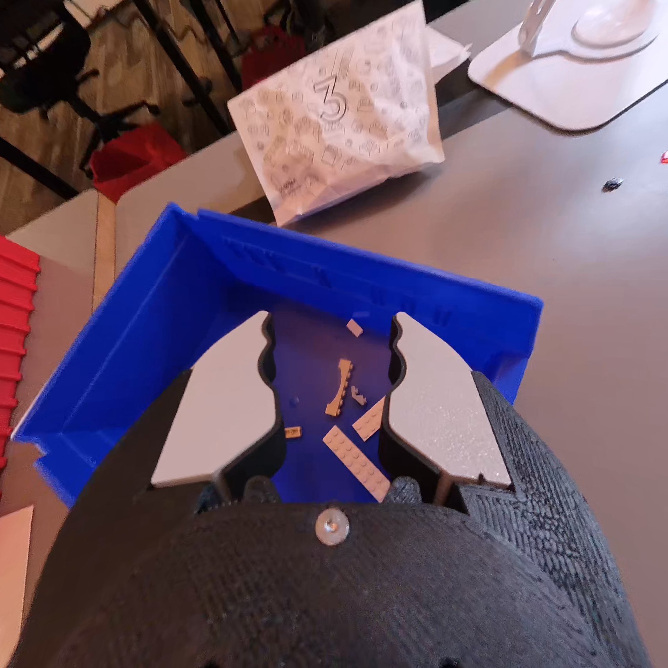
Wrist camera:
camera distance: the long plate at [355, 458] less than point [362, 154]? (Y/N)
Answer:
Y
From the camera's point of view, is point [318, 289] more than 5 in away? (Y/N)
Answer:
Y
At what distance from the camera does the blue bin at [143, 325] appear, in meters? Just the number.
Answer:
0.251
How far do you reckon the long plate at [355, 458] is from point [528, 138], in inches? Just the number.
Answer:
13.7
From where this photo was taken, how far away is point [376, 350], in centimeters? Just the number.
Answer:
25.2
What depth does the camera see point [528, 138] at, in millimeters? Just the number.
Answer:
280
